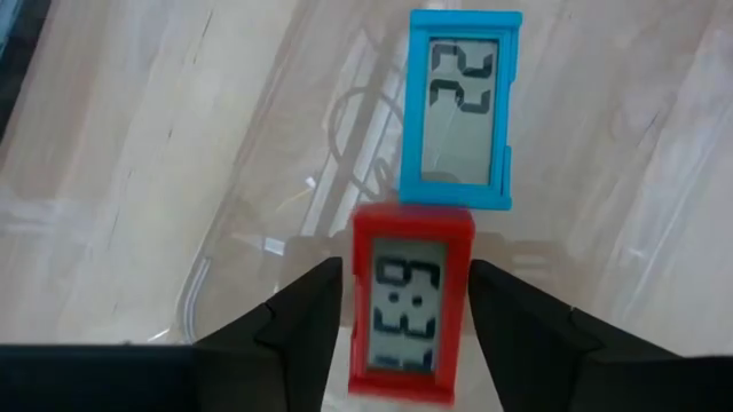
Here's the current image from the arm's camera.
Q: Which of the small red digital clock @ (x=411, y=302) and the small blue digital clock @ (x=460, y=109) has the smaller distance to the fingertips?
A: small red digital clock
